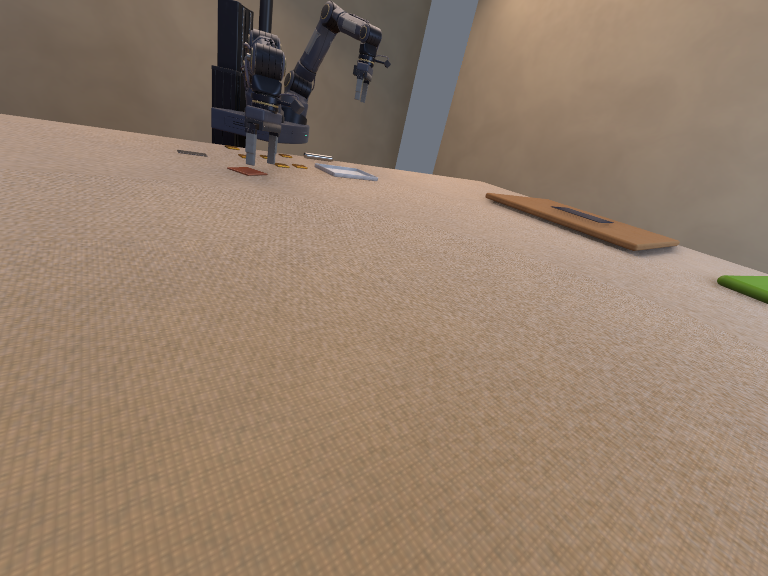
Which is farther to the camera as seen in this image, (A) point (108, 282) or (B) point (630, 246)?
(B) point (630, 246)

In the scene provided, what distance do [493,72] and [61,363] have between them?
10.014 ft

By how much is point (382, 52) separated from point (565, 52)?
1.758 meters

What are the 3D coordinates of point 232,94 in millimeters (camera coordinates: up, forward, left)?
(854, 1507, 668)

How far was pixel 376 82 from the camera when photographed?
3.352 m

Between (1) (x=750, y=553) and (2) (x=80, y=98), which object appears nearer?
(1) (x=750, y=553)

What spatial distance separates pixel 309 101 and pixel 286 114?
5.433 ft

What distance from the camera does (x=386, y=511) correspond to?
0.181 meters

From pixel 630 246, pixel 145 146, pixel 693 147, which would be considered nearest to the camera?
pixel 145 146

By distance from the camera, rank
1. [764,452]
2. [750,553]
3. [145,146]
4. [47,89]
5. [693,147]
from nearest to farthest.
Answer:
[750,553] → [764,452] → [145,146] → [693,147] → [47,89]

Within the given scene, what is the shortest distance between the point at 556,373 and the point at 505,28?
296.2cm

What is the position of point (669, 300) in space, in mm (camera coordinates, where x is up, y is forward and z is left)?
(-24, 651, -544)

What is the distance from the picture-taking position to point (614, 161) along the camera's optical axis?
2023 millimetres

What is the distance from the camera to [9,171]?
1.677 feet

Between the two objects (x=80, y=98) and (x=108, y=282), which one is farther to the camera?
(x=80, y=98)

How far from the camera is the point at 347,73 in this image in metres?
3.147

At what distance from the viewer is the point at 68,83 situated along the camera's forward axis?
2157mm

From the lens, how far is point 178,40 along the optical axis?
93.18 inches

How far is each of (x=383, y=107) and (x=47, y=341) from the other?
12.468 feet

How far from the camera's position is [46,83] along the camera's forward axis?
6.900 feet

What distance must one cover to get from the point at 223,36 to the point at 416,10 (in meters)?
2.611

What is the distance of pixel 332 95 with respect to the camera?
3159 mm

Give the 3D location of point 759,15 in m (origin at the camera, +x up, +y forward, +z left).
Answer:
(1.224, 1.534, -1.686)
